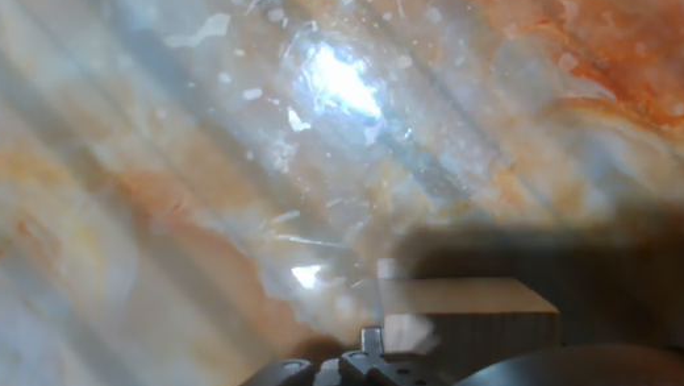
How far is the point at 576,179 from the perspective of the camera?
0.691ft

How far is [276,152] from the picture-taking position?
0.214m

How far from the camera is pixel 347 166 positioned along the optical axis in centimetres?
21.3

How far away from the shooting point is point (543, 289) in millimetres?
213

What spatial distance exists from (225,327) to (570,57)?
15.6 cm

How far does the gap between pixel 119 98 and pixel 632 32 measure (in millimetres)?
182

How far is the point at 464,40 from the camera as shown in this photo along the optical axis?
210 mm

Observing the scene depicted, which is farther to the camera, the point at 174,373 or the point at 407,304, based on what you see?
the point at 174,373

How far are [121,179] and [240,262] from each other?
0.052 meters

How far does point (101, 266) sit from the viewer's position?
0.217 metres

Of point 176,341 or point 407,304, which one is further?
point 176,341

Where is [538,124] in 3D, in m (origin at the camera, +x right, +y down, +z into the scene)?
(0.070, -0.024, 0.210)

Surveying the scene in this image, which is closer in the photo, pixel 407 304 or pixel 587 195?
pixel 407 304

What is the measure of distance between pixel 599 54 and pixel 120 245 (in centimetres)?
18.3

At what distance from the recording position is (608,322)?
21.3 cm

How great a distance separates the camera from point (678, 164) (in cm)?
20.9

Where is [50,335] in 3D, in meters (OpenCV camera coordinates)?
(-0.106, 0.052, 0.219)

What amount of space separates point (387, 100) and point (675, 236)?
113 mm

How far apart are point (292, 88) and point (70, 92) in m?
0.080

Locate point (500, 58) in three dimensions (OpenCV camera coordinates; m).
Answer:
(0.056, -0.047, 0.210)

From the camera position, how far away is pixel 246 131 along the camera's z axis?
0.702 ft
